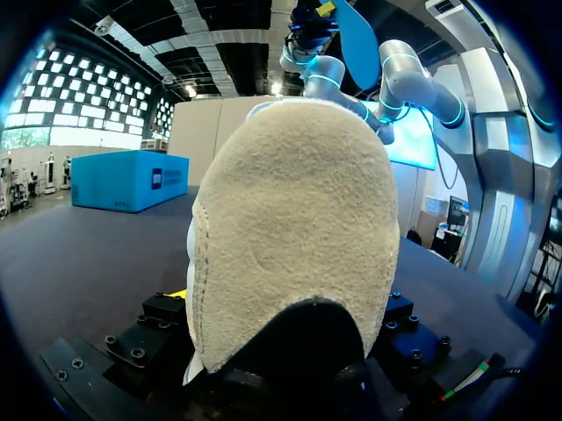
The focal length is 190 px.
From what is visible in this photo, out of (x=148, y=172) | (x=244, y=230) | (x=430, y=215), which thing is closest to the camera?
(x=244, y=230)

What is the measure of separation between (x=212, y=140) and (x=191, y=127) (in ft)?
1.37

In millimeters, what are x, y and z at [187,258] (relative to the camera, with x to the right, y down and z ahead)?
(-110, 52, 198)

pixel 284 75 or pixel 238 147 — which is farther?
pixel 284 75

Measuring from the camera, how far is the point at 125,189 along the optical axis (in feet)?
1.00

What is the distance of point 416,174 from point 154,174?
2363 millimetres

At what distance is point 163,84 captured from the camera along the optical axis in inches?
159.87

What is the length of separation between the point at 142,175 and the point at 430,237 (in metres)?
2.99

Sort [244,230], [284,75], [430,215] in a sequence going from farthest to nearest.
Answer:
1. [284,75]
2. [430,215]
3. [244,230]

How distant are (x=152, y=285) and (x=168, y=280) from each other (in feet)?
0.06

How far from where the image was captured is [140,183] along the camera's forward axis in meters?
0.33

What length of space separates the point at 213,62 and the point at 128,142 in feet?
11.55

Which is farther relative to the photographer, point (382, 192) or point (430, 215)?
point (430, 215)

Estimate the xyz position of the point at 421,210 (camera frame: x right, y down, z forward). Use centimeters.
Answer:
(218.3, -5.9, 223.7)

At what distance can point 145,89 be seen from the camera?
3842 millimetres

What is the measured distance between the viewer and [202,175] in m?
2.36

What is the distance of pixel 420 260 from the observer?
0.25 metres

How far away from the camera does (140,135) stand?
14.119ft

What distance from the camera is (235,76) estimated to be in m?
4.30

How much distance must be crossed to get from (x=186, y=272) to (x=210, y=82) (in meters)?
6.29

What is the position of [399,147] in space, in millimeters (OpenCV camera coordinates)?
(1200, -673, 1495)

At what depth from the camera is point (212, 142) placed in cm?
224.7

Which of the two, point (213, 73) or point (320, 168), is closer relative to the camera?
point (320, 168)
